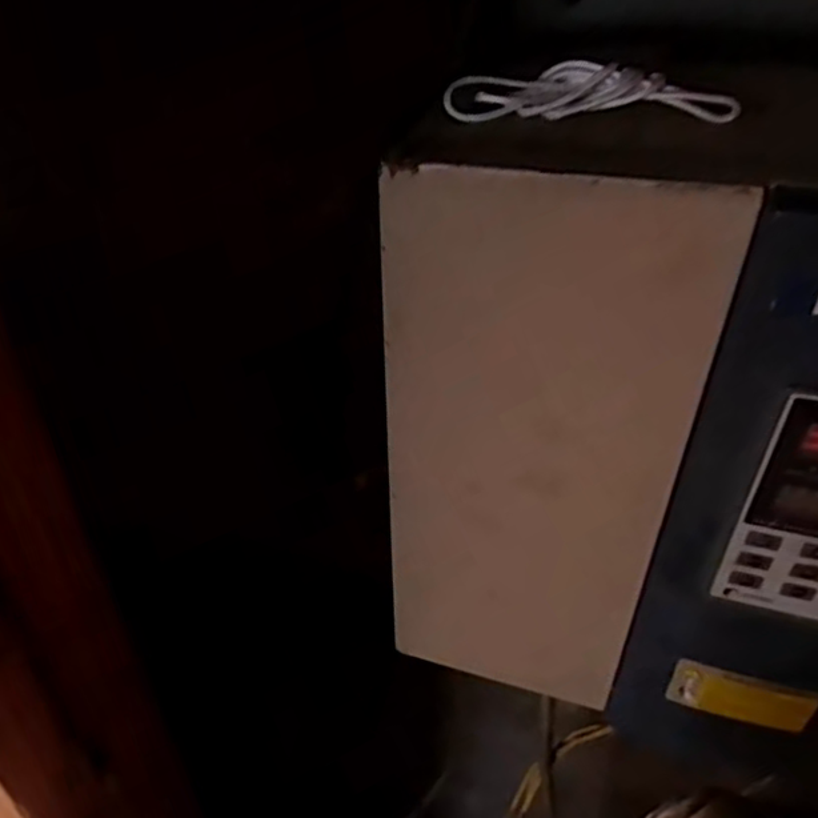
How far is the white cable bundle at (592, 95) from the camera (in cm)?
33.9
